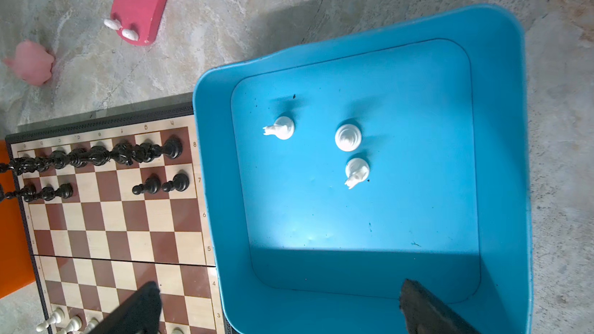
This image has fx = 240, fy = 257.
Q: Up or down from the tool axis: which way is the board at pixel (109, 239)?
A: Down
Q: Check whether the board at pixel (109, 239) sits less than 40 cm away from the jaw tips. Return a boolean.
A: True
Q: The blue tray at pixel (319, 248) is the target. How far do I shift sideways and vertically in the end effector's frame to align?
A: 3.6 cm right, then 7.4 cm down
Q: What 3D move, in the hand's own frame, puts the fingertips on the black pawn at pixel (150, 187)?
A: 11.9 cm left, then 4.1 cm down, then 13.3 cm forward
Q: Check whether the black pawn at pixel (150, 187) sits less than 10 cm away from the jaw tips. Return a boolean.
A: False
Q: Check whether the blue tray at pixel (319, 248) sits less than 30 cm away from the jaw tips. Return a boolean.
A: True
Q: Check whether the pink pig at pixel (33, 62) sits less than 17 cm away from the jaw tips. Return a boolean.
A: False
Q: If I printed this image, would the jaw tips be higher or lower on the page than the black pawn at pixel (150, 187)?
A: Lower
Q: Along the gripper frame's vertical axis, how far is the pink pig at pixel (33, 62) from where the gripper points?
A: 5.4 cm up
